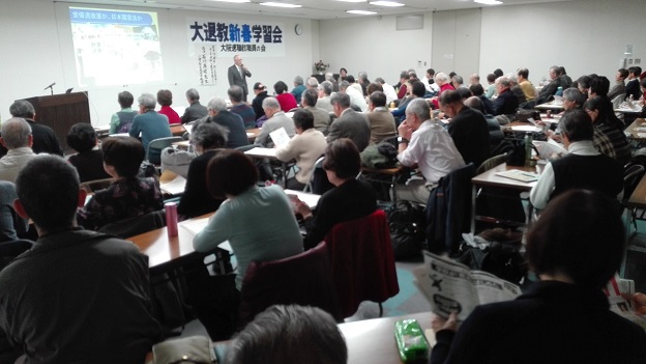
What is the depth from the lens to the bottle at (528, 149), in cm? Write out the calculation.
Opposite edges: (528, 133), (528, 166)
True size across the view ≈ 27.1 cm
Apparent size = 166 − 133 = 33 px
Focal length ≈ 460 px
Distance from the camera = focal length × true size / apparent size = 460 × 27.1 / 33 = 377.8 cm
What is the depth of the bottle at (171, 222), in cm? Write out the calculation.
Opposite edges: (170, 202), (173, 237)
True size across the view ≈ 18.8 cm
Apparent size = √((173 − 170)² + (237 − 202)²) = 35 px
Distance from the camera = focal length × true size / apparent size = 460 × 18.8 / 35 = 247.1 cm
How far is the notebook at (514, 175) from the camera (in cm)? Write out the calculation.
Opposite edges: (497, 172), (536, 180)
True size across the view ≈ 30.3 cm
Apparent size = √((536 − 497)² + (180 − 172)²) = 40 px
Distance from the camera = focal length × true size / apparent size = 460 × 30.3 / 40 = 348.4 cm
